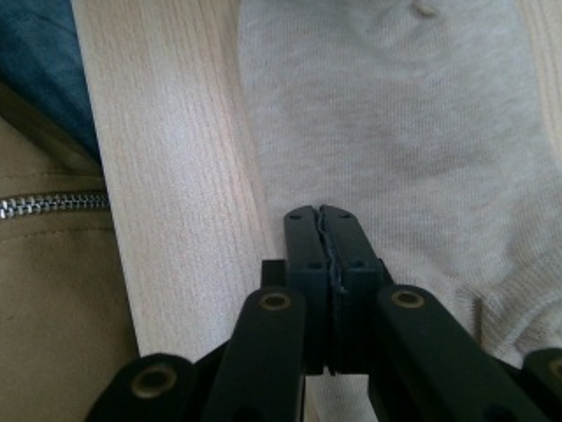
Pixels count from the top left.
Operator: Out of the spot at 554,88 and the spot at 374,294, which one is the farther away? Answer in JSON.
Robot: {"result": "spot at 554,88"}
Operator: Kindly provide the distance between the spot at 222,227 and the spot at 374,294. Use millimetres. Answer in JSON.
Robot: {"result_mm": 64}
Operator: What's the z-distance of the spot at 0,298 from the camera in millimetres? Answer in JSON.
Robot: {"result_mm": 134}
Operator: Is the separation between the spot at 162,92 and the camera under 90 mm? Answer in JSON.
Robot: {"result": false}
